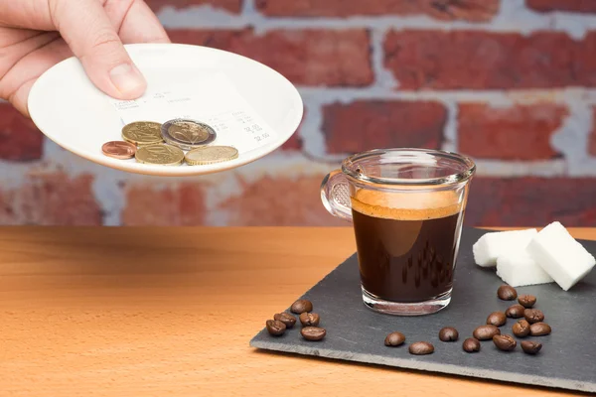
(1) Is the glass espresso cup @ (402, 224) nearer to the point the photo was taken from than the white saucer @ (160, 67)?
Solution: Yes
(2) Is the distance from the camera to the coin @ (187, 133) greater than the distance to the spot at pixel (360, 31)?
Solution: No
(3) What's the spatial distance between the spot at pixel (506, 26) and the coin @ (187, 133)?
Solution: 30.7 centimeters
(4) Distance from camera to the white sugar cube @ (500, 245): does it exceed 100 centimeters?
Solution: No
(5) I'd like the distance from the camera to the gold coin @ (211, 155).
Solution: 61.8 centimeters
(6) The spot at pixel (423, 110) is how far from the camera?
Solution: 89.2 centimeters
